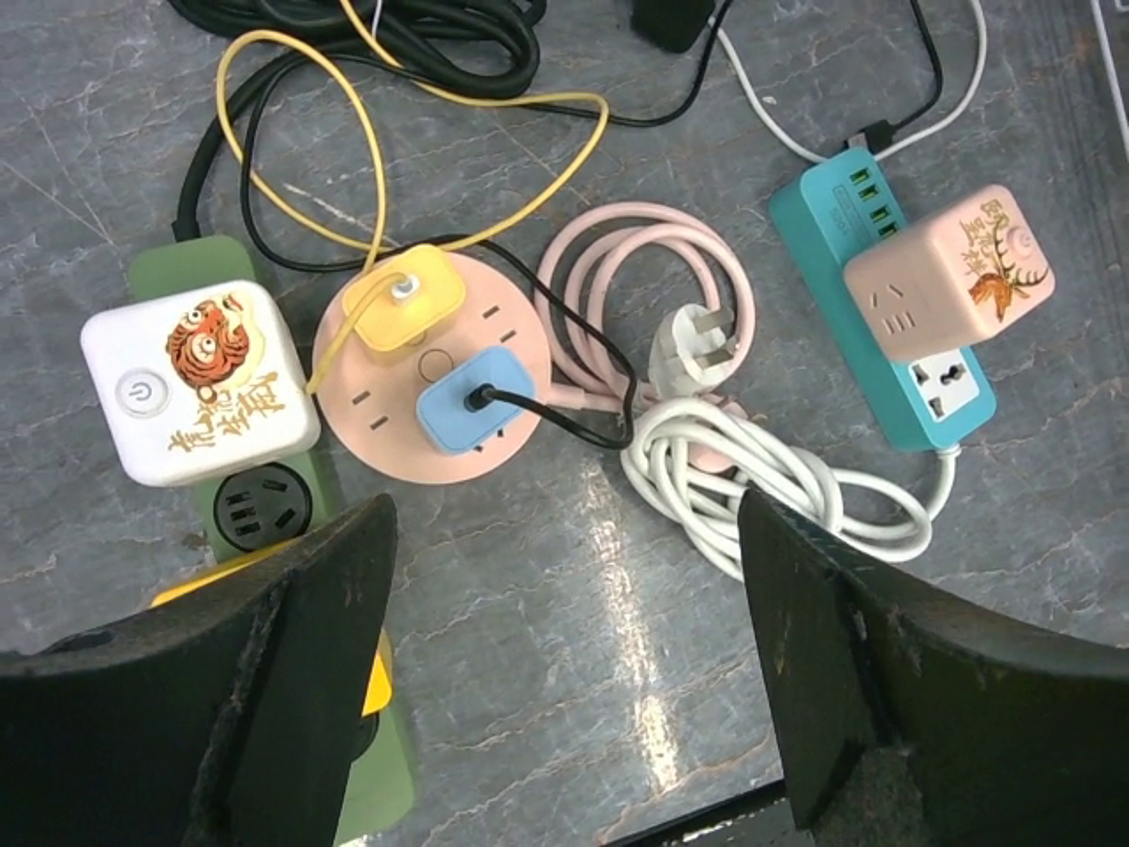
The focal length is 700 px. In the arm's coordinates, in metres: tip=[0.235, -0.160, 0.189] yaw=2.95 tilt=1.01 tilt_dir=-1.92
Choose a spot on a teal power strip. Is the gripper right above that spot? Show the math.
Teal power strip: at (837, 210)
Where the gripper would land: (477, 509)
Offset right in the picture ≈ 0.173 m
Offset up in the picture ≈ 0.148 m
Picture right, in the arm's axes = (cos(yaw), sin(yaw)) = (cos(2.95), sin(2.95)) = (-0.982, 0.190)
Picture up, in the arm's axes = (-sin(yaw), cos(yaw)) = (-0.190, -0.982)
Move = offset right × picture right + offset up × picture up = 0.173 × (-0.982, 0.190) + 0.148 × (-0.190, -0.982) = (-0.198, -0.112) m
Target = tip + move = (0.235, -0.160) + (-0.198, -0.112) = (0.037, -0.272) m
Distance to move = √((-0.198)² + (-0.112)²) = 0.227 m
Lined up (within 0.02 m)? 0.227 ≥ 0.02, so no
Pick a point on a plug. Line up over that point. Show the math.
Plug: at (692, 348)
Where the gripper would land: (477, 509)
Offset right in the picture ≈ 0.077 m
Offset up in the picture ≈ 0.064 m
Picture right, in the arm's axes = (cos(yaw), sin(yaw)) = (cos(2.95), sin(2.95)) = (-0.982, 0.190)
Picture up, in the arm's axes = (-sin(yaw), cos(yaw)) = (-0.190, -0.982)
Move = offset right × picture right + offset up × picture up = 0.077 × (-0.982, 0.190) + 0.064 × (-0.190, -0.982) = (-0.088, -0.048) m
Target = tip + move = (0.235, -0.160) + (-0.088, -0.048) = (0.147, -0.208) m
Distance to move = √((-0.088)² + (-0.048)²) = 0.100 m
Lined up already (within 0.02 m)? 0.100 ≥ 0.02, so no
